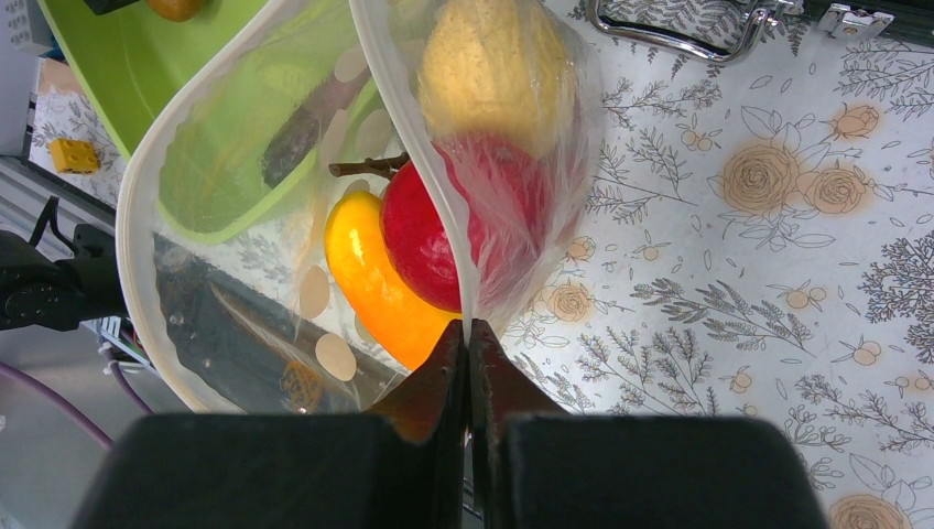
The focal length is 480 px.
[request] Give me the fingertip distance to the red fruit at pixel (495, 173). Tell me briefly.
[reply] roughly 2.3 in
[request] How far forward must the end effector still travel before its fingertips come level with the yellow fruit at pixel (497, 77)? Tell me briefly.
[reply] 3.6 in along the approach axis.
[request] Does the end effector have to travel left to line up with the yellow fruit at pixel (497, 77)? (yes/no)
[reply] no
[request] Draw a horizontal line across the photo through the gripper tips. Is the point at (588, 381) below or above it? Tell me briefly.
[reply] In the photo, the point at (588, 381) is below the gripper tips.
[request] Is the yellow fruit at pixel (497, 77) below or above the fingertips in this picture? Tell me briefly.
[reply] The yellow fruit at pixel (497, 77) appears above the fingertips in the picture.
